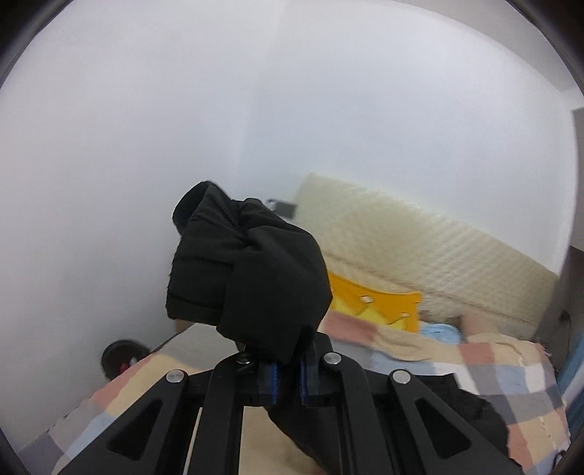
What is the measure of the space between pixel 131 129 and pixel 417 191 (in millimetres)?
1249

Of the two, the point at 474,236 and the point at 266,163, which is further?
the point at 266,163

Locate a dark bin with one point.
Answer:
(122, 356)

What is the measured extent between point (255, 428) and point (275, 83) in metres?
1.482

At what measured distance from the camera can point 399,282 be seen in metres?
0.965

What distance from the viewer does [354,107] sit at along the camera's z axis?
0.921m

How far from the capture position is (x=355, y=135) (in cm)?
96.4

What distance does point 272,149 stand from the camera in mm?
1124

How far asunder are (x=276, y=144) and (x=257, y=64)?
0.567 metres

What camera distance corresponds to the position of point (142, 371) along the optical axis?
1.319ft

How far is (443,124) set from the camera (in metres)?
0.785

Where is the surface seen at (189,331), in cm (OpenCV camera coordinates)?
(-29.1, 22.0, 58.2)

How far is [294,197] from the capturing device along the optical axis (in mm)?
1154

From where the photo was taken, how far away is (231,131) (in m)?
1.072

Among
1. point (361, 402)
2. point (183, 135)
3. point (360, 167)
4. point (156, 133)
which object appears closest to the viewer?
point (361, 402)

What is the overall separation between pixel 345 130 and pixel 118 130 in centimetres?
100.0

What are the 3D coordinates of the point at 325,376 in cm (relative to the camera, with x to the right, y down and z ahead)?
(1.3, 4.4, 7.4)

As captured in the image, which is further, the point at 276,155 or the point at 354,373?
the point at 276,155
